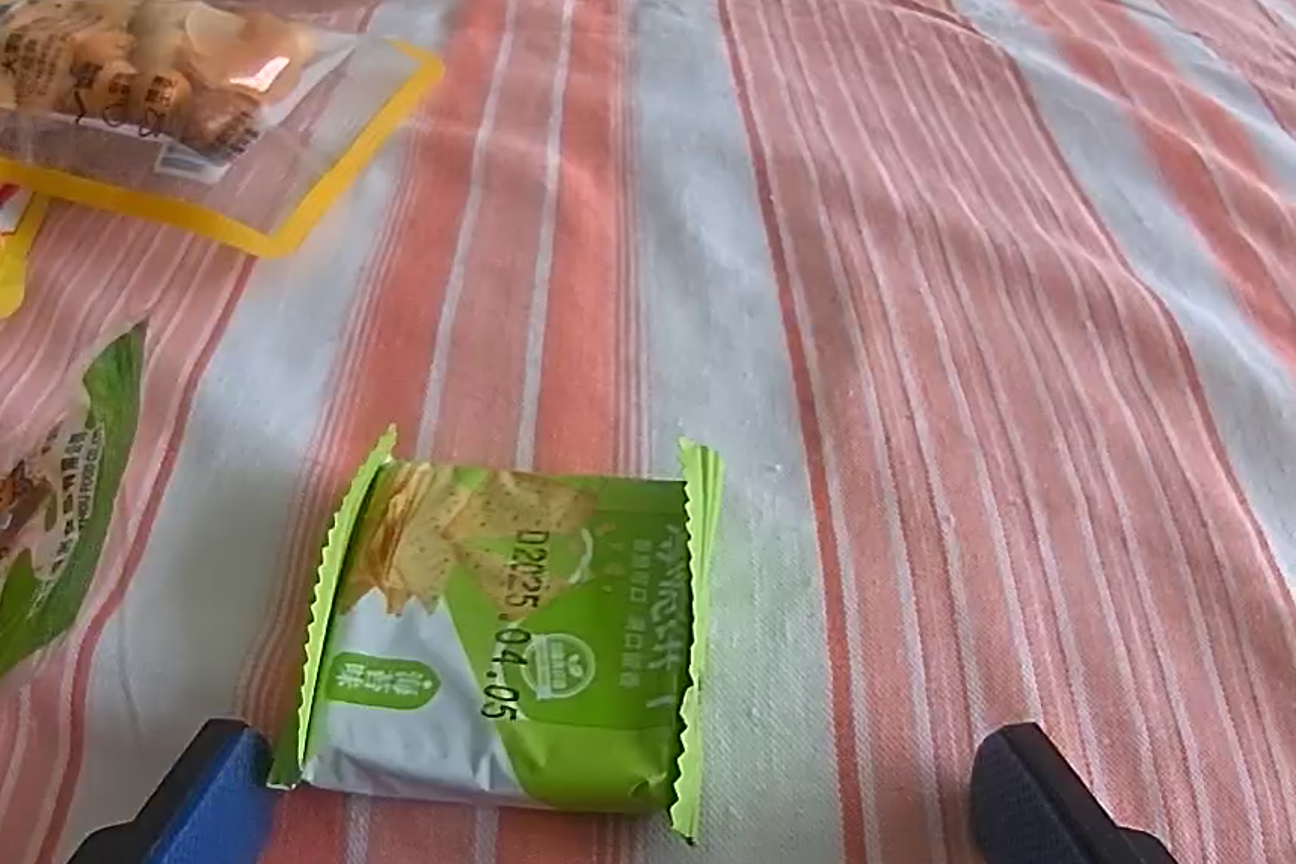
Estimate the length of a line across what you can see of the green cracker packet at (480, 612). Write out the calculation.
Physical size ~ 5.0 cm
Endpoints: (314, 590), (706, 644)
Apparent size = sqrt((706 - 314)**2 + (644 - 590)**2) = 396 px
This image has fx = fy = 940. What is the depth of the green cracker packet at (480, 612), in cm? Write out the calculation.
Depth = focal length * physical size / apparent size = 940 * 5.0 / 396 = 11.9 cm
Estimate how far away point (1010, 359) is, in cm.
16.0
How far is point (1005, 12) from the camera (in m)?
0.263
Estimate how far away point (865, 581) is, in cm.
13.2
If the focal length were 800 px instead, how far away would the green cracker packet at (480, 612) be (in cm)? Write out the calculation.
Depth = focal length * physical size / apparent size = 800 * 5.0 / 396 = 10.1 cm
